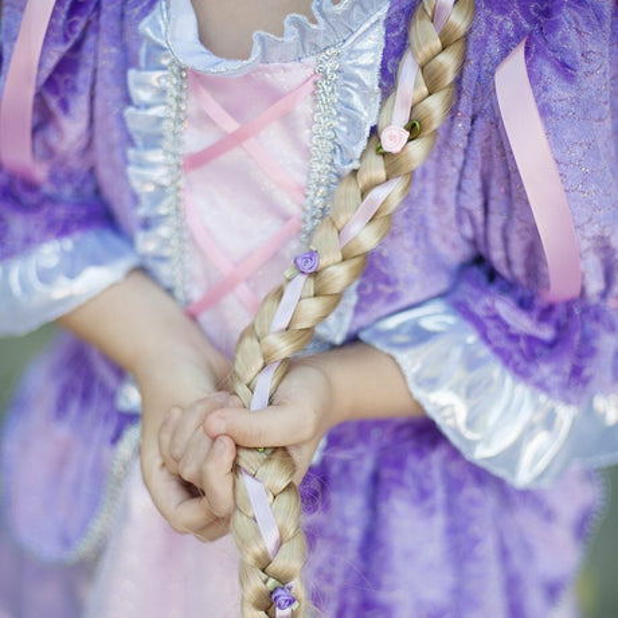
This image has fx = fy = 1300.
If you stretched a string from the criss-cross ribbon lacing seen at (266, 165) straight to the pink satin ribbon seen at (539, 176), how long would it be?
roughly 16 cm

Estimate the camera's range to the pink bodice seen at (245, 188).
roughly 77 cm

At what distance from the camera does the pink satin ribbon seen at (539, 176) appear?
roughly 70 cm

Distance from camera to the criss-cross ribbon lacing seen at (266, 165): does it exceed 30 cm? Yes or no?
yes

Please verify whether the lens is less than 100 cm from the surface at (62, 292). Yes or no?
yes

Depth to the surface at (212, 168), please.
roughly 77 cm

